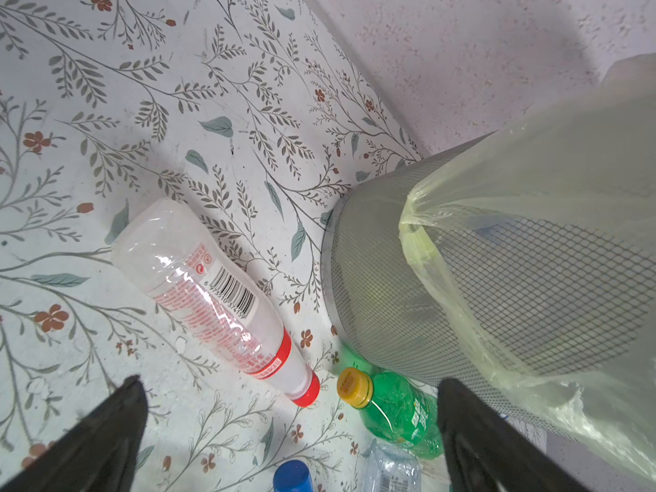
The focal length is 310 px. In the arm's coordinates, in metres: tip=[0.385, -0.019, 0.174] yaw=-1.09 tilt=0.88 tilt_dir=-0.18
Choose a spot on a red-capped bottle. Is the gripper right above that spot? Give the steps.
Red-capped bottle: at (214, 301)
Going straight down, the gripper lands at: (162, 329)
Offset right in the image ≈ 0.016 m
Offset up in the image ≈ 0.021 m
Image right, in the arm's axes = (cos(yaw), sin(yaw)) = (cos(-1.09), sin(-1.09)) = (0.462, -0.887)
Image up, in the arm's axes = (-sin(yaw), cos(yaw)) = (0.887, 0.462)
Move = offset right * image right + offset up * image up = 0.016 * (0.462, -0.887) + 0.021 * (0.887, 0.462) = (0.026, -0.004) m
Goal = tip + move = (0.385, -0.019) + (0.026, -0.004) = (0.411, -0.023) m
Length of the move = sqrt(0.026^2 + (-0.004)^2) = 0.026 m
Lined up (within 0.02 m)? 0.026 >= 0.02, so no
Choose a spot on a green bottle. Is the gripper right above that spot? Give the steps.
Green bottle: at (400, 410)
Going straight down, the gripper lands at: (162, 329)
Offset right in the image ≈ 0.213 m
Offset up in the image ≈ -0.083 m
Image right, in the arm's axes = (cos(yaw), sin(yaw)) = (cos(-1.09), sin(-1.09)) = (0.462, -0.887)
Image up, in the arm's axes = (-sin(yaw), cos(yaw)) = (0.887, 0.462)
Move = offset right * image right + offset up * image up = 0.213 * (0.462, -0.887) + (-0.083) * (0.887, 0.462) = (0.025, -0.227) m
Goal = tip + move = (0.385, -0.019) + (0.025, -0.227) = (0.410, -0.246) m
Length of the move = sqrt(0.025^2 + (-0.227)^2) = 0.228 m
Lined up (within 0.02 m)? 0.228 >= 0.02, so no
